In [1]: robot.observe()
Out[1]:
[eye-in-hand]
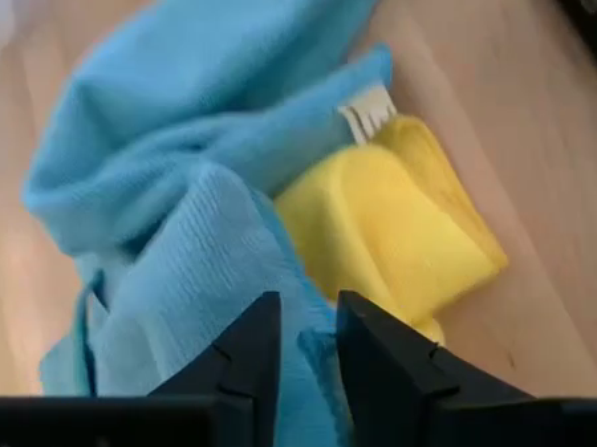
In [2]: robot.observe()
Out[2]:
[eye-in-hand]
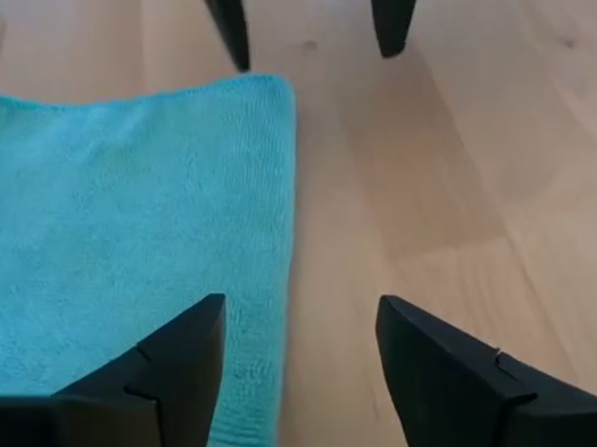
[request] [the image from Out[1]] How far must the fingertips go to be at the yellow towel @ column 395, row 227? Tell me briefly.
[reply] 9 centimeters from the fingertips.
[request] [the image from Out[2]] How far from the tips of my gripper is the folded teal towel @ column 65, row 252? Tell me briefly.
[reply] Something like 14 centimeters.
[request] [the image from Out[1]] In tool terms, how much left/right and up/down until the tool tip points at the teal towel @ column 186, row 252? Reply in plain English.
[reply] 4 centimeters to the left and 1 centimeter up in the gripper's frame.
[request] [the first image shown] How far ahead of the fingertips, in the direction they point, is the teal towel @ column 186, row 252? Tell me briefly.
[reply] 3 centimeters more.
